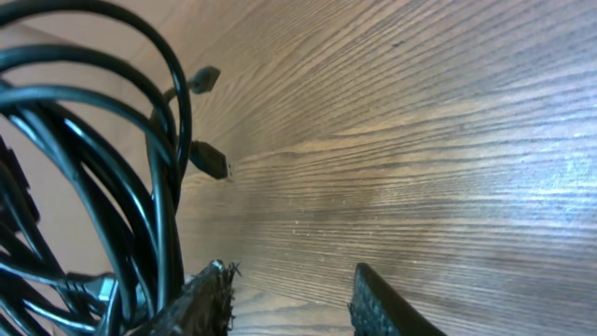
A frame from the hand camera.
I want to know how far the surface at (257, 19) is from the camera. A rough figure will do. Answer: 41 cm
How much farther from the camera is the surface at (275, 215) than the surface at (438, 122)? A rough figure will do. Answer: 12 cm
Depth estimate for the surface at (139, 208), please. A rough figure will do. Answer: 10 cm
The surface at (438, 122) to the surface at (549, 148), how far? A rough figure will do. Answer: 7 cm
